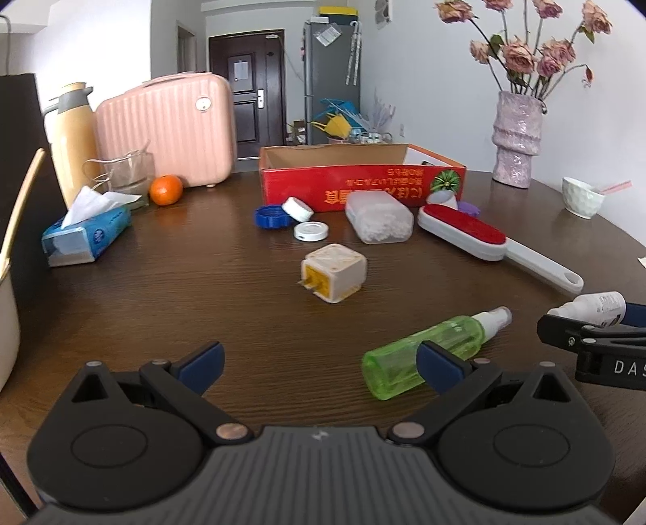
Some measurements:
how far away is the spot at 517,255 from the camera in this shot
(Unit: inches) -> Somewhere near 11.7 inches.
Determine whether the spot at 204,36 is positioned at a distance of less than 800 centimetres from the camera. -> yes
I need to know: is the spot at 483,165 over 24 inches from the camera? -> yes
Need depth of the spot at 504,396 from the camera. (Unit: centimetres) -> Its depth is about 7.7 centimetres.
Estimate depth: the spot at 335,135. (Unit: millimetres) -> About 2606 millimetres from the camera.
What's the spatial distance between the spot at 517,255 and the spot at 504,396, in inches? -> approx 11.2 inches
